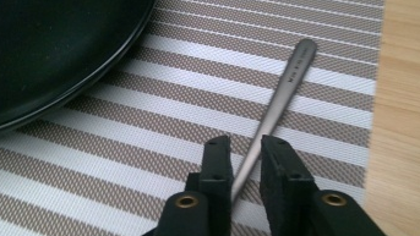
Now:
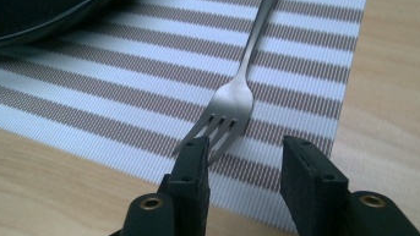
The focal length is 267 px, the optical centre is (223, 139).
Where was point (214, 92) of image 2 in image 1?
hidden
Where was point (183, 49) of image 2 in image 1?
[181, 137]
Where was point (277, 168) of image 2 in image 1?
out of view
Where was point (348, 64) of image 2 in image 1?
[363, 162]
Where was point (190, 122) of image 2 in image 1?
hidden
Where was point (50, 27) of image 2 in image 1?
[25, 122]
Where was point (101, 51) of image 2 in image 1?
[85, 136]
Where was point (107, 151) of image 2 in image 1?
out of view
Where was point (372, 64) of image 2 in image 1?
[388, 162]
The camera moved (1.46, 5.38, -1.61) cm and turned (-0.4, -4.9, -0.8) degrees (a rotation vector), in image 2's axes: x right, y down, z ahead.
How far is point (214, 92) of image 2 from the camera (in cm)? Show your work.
In image 1: hidden, so can't triangulate
Depth by eye ≈ 15.0 cm
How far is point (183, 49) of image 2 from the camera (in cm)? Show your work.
In image 1: (181, 137)
Lens distortion: small
With the camera's turn undone = (181, 137) rotated by (0.4, 4.9, 0.8) degrees = (204, 135)
Parallax in y = 135 - 49 = 86 px
Pixels from centre = 135 - 139 = -4 px
Depth = (focal length · move down - pixels from centre · move ahead) / parallax = (267 · 5.38 - (-4) · (-1.61)) / 86 = (1436.46 - 6.44) / 86 = 1430.02 / 86 = 16.6 cm
